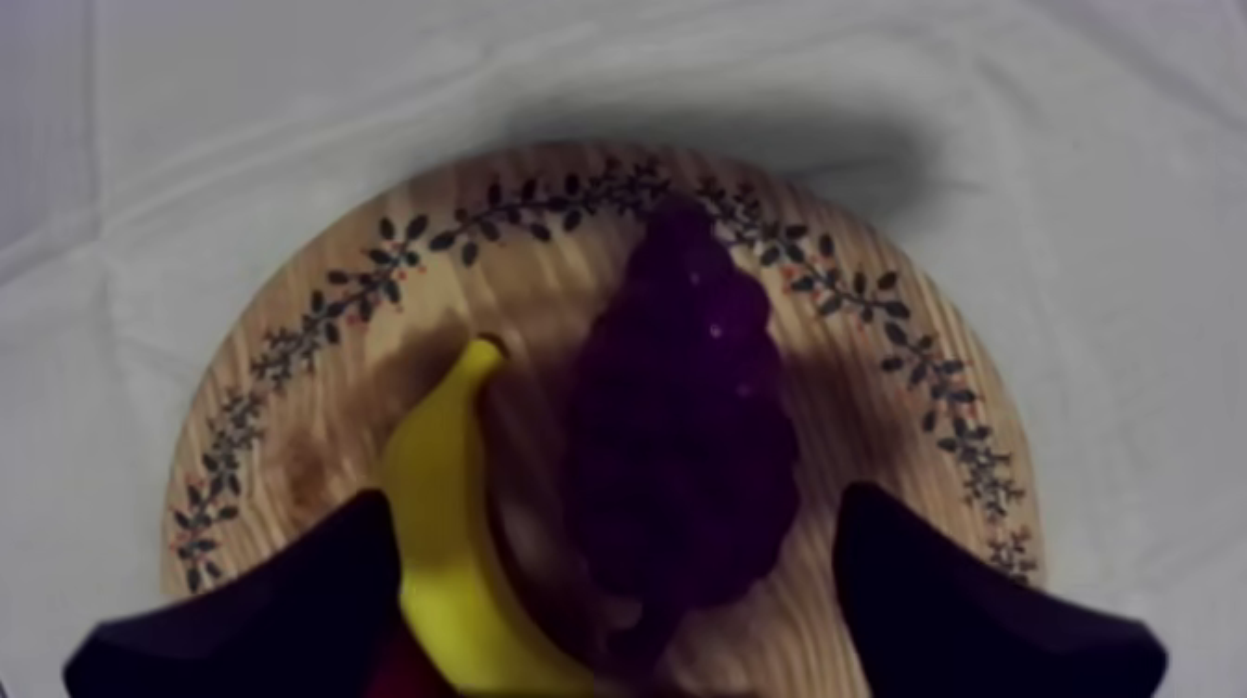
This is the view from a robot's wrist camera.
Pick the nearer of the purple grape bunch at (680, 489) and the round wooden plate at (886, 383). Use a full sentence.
In the depth comparison of the purple grape bunch at (680, 489) and the round wooden plate at (886, 383), the closer one is the purple grape bunch.
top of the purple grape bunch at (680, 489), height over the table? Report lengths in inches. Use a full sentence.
Measured up from the table, the highest point of the purple grape bunch at (680, 489) is at 2.0 in.
